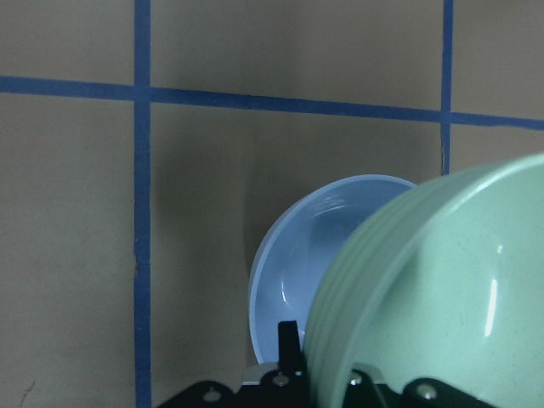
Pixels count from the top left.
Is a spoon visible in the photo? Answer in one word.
No
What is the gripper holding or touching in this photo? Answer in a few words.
A pale green bowl
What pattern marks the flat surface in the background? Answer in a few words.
A grid of blue lines
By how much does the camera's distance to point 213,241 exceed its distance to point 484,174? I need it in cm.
~17.3 cm.
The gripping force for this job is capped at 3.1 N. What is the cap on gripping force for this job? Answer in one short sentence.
The gripping force is capped at 3.1 N.
